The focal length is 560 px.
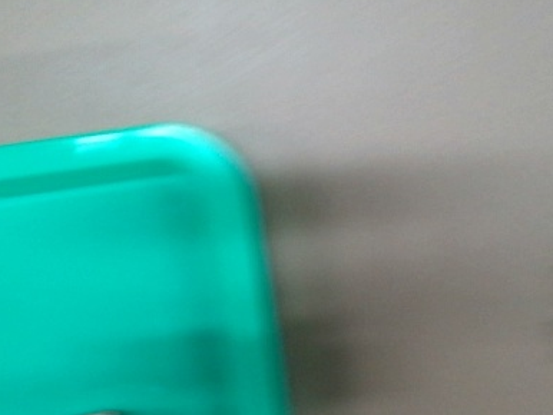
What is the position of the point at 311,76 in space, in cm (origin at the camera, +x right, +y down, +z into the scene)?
(1.6, -6.0, 26.2)

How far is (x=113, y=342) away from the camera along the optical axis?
0.920 ft

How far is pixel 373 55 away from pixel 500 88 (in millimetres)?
62

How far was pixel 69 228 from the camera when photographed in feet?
0.885

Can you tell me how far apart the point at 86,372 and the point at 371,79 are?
0.675 ft

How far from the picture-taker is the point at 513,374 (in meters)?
0.291

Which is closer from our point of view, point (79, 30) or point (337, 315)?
point (79, 30)

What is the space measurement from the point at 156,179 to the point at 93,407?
0.421ft

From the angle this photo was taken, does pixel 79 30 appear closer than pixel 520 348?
Yes

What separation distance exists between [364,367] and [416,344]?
1.16 inches

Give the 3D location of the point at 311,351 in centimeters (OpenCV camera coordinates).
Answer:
(1.8, 7.5, 28.6)

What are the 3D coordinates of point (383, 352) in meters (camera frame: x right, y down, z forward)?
(0.056, 0.076, 0.287)

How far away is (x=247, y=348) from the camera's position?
0.887ft

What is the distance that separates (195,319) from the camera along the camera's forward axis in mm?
278

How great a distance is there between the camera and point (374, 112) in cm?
26.6

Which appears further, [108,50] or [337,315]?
[337,315]

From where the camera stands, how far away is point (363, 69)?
262 mm

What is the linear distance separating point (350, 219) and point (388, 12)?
0.096m

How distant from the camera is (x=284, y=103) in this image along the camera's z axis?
264mm

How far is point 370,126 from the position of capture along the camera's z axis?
26.7 cm

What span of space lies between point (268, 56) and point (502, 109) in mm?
112
